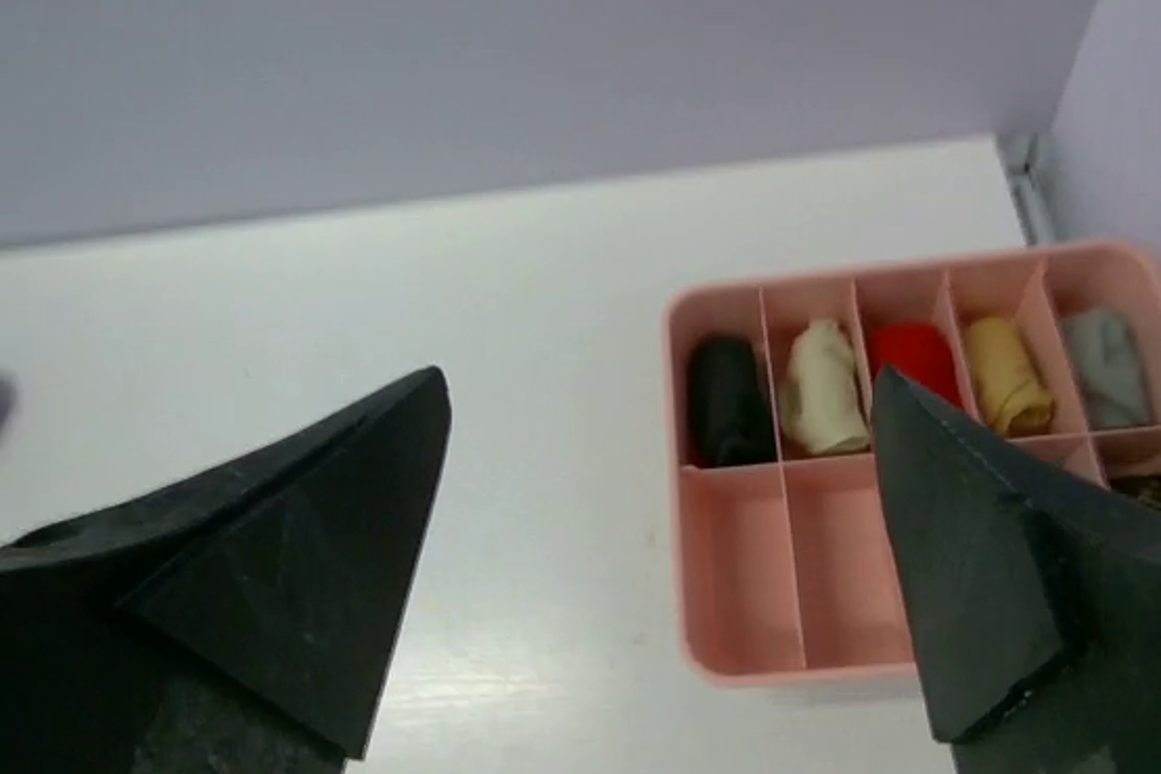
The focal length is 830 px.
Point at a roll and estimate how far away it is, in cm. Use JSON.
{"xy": [1015, 402], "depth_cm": 49.4}
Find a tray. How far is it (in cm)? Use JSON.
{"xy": [787, 576], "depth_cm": 49.9}
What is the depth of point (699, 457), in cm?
50.6
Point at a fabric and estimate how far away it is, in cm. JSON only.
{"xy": [1099, 339], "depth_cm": 50.5}
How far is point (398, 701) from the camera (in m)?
0.499
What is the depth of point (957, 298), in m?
0.529
